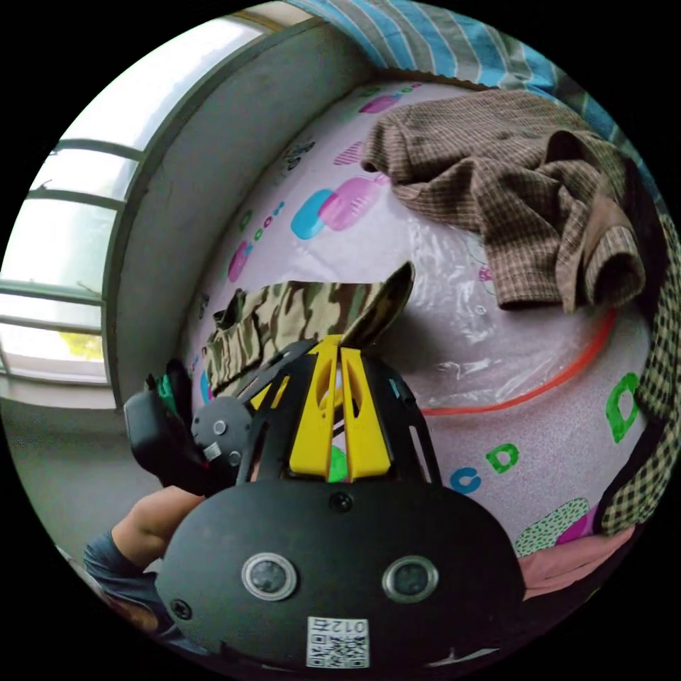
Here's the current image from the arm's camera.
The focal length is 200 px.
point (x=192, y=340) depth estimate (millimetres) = 734
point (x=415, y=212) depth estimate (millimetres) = 253
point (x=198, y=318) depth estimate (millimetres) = 708
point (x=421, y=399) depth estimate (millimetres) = 233
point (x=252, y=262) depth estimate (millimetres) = 484
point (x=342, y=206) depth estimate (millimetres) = 332
